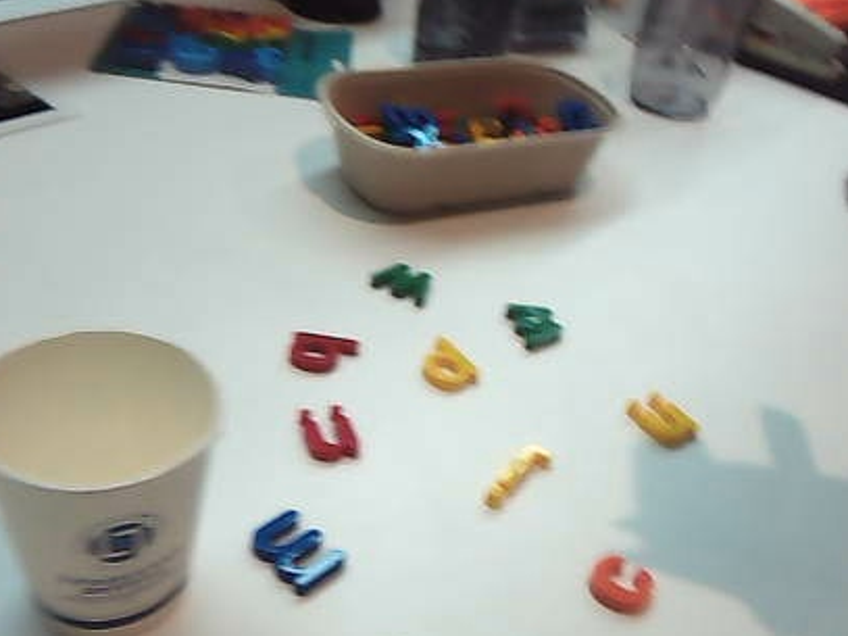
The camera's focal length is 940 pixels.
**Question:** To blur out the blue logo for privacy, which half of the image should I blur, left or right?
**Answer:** Left

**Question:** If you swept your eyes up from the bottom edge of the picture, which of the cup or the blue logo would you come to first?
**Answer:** The blue logo

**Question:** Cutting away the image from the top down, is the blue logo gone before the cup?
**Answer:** No

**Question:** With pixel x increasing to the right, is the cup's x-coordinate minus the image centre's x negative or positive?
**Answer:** Negative

